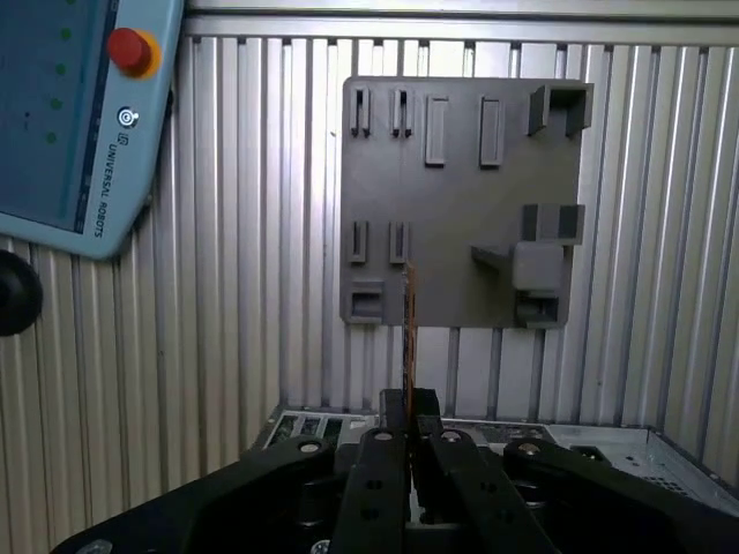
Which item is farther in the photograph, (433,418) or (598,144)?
(598,144)

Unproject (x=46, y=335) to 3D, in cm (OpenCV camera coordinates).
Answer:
(-31.1, 5.1, 43.4)

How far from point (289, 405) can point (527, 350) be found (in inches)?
9.02

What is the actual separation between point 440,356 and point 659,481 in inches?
7.79

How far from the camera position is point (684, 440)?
0.42m

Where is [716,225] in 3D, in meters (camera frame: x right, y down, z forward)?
(0.306, -0.050, 0.399)

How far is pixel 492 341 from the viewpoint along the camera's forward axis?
1.387ft

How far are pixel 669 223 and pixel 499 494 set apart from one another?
0.41 metres

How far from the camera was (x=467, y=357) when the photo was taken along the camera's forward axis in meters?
0.42

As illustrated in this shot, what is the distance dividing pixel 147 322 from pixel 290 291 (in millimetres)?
140

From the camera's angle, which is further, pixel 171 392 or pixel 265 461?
pixel 171 392

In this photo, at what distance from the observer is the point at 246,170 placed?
409 mm

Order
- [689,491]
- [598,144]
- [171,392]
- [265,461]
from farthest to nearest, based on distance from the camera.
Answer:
[171,392] → [598,144] → [689,491] → [265,461]

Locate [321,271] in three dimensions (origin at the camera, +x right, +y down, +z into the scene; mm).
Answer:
(-44, -9, 418)

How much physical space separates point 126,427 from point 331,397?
207mm

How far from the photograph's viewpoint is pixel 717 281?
1.328ft

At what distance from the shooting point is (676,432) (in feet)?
1.39

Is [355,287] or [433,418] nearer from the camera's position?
[433,418]

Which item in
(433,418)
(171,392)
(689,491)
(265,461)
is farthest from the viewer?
(171,392)

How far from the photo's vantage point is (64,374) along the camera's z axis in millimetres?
440

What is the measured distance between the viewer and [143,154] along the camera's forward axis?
37.2 cm

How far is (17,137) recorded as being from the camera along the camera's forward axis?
380 millimetres

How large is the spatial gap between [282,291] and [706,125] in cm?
40.0
